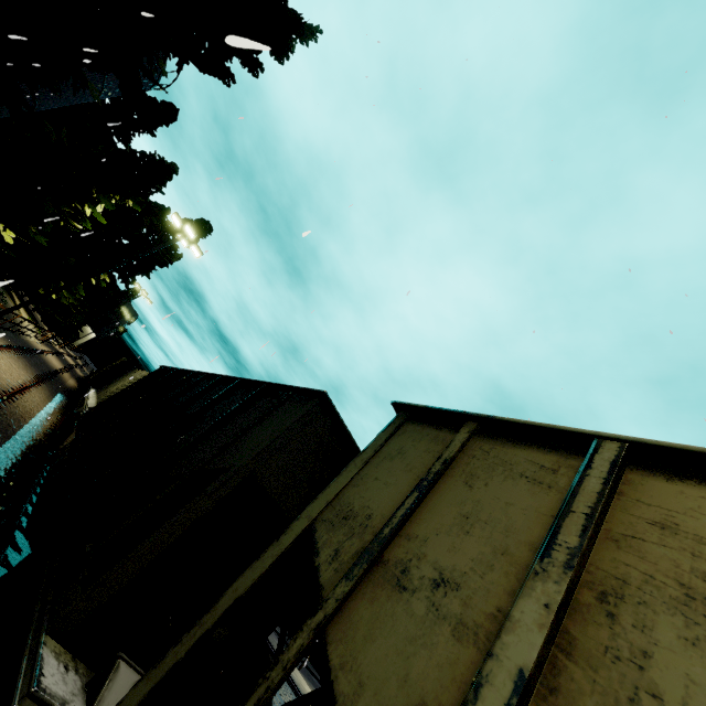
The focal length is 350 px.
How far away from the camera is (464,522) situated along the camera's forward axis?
5.88ft

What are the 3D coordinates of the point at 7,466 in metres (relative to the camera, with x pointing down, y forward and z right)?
(2.70, 8.44, -8.27)

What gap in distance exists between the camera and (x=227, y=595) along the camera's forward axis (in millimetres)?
2074

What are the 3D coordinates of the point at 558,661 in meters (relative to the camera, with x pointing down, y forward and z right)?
(1.03, 1.18, 0.69)

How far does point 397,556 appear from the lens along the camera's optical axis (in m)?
1.80

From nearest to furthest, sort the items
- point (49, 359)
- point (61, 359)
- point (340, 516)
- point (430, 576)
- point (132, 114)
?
point (430, 576) → point (340, 516) → point (132, 114) → point (49, 359) → point (61, 359)

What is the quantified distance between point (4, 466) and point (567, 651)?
11.6m

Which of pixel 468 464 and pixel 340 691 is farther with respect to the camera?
pixel 468 464

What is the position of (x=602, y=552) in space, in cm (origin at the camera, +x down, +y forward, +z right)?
(79, 140, 99)

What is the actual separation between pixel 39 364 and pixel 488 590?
30.5 m

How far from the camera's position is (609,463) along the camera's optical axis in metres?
1.62

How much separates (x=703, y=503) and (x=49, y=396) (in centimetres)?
2501

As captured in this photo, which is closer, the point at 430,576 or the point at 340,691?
the point at 340,691

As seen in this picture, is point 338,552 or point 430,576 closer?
point 430,576

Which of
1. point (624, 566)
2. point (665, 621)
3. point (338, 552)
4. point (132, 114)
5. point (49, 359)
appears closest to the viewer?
point (665, 621)

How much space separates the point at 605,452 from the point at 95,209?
65.3ft

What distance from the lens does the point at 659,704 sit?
3.29 ft

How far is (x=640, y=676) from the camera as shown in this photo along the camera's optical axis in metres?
1.07

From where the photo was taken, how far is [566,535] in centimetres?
143

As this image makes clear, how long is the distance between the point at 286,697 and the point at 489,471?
24419 mm

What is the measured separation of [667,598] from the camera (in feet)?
3.91

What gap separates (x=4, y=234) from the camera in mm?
14672

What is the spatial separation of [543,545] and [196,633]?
1.86 metres
